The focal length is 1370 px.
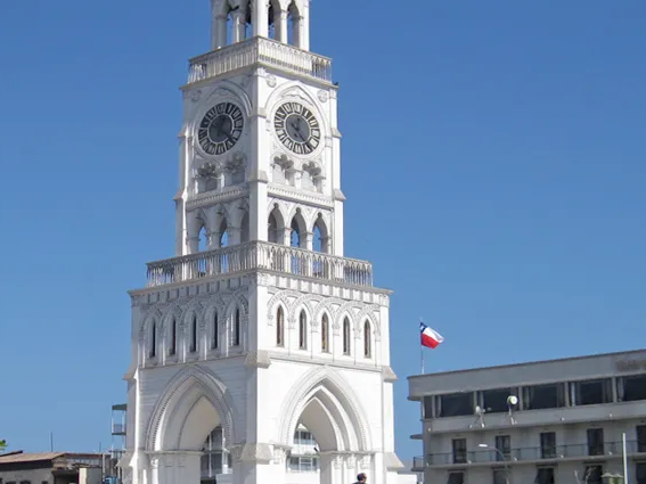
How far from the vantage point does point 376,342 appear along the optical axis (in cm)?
4720

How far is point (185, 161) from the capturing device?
162 ft

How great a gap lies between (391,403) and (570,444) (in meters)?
29.8

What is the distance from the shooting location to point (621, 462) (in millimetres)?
72077

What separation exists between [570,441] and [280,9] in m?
34.8

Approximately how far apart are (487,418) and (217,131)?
1394 inches

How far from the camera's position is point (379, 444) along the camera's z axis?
153 feet

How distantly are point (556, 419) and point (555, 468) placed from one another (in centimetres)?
272

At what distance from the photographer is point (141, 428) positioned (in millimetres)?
46323

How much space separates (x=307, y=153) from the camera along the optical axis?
48.7 m

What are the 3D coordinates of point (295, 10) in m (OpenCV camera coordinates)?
(-0.98, -8.38, 49.84)

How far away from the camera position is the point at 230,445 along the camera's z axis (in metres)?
43.7

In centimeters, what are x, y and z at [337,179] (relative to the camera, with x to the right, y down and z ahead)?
(53, -225, 4917)

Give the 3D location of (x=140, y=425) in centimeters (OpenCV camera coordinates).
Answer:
(-613, 618, 4639)

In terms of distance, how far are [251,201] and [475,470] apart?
3677 cm

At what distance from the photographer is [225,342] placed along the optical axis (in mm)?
44569

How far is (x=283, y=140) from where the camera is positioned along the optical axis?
157ft

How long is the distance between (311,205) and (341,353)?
5517mm
